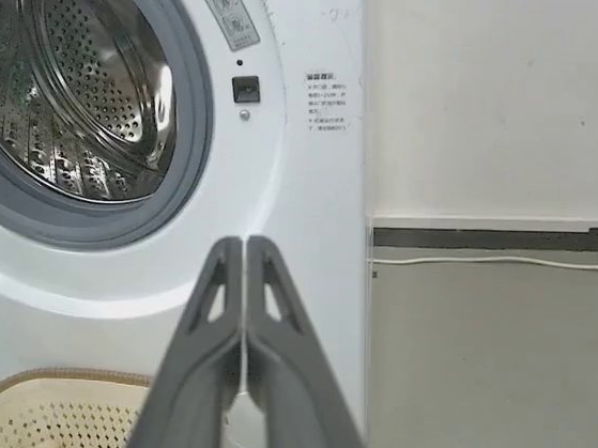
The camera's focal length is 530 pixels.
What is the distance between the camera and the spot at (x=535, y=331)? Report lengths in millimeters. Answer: 878
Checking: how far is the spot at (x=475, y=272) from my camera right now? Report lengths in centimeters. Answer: 102.9
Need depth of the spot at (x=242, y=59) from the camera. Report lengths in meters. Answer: 0.428
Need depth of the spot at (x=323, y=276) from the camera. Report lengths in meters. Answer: 0.497
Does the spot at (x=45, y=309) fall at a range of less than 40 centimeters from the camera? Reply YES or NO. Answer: NO
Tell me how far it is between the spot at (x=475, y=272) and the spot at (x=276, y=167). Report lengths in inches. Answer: 26.6
